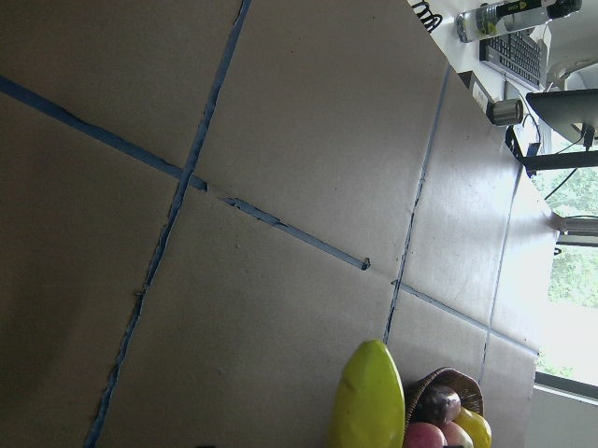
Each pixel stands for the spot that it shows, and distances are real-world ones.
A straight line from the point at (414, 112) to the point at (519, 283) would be 62.3 centimeters long.
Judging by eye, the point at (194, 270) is 40.9 centimeters from the camera.
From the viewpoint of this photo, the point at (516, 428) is 110.2 centimeters away.
